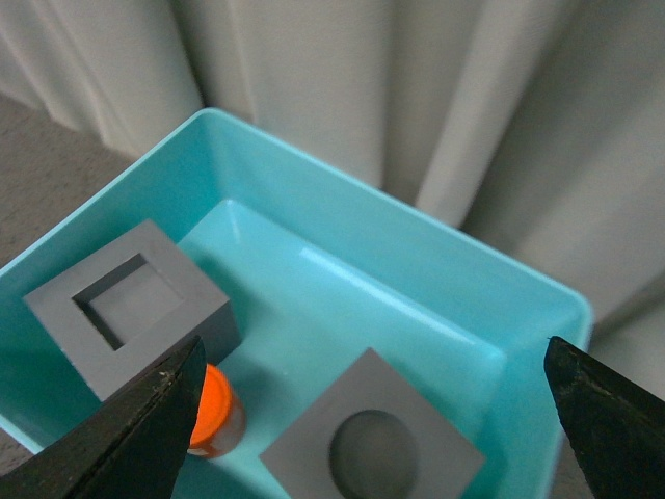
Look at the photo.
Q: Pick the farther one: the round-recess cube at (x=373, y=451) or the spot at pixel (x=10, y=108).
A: spot at pixel (x=10, y=108)
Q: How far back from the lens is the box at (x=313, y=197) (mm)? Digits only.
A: 332
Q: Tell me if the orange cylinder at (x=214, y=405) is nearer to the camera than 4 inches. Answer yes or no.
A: No.
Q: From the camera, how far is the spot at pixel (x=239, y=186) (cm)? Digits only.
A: 37.9
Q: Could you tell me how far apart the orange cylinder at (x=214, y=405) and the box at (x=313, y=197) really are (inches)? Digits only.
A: 6.8
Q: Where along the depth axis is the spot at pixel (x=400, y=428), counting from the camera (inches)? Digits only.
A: 9.3
